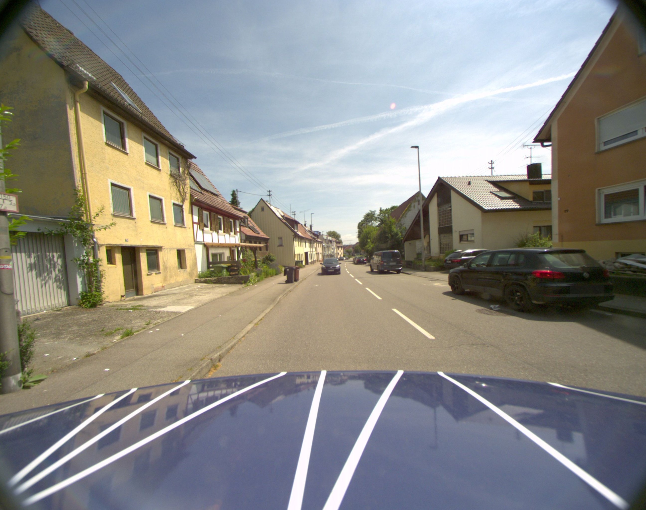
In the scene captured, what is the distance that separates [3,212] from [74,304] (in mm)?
5860

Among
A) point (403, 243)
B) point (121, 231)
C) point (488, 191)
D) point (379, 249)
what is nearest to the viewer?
point (121, 231)

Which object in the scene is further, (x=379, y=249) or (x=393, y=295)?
(x=379, y=249)

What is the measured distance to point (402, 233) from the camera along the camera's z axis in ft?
117

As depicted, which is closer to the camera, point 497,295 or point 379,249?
point 497,295

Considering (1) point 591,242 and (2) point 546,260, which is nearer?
(2) point 546,260

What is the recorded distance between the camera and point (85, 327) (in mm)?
5290

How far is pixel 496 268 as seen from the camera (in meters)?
6.71

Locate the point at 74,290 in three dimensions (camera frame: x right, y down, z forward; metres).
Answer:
(-7.28, 0.97, 6.60)

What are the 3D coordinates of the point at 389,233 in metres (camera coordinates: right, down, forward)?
(9.89, -3.69, 34.46)

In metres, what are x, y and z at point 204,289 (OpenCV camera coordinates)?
(-5.86, 1.59, 11.08)

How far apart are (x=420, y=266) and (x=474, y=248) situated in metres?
4.12

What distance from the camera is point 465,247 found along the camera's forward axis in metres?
18.6

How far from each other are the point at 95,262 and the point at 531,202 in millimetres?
25281

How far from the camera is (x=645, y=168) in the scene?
771 centimetres

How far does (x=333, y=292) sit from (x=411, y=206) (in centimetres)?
3010

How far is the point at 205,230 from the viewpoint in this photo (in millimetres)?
14226

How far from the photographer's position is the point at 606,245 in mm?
8839

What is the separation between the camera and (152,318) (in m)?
6.02

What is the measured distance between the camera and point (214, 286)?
478 inches

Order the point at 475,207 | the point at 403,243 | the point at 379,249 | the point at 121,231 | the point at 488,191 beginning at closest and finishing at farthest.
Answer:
the point at 121,231, the point at 475,207, the point at 488,191, the point at 403,243, the point at 379,249

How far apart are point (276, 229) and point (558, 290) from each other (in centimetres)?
2740

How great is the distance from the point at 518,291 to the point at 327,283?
9.83 m
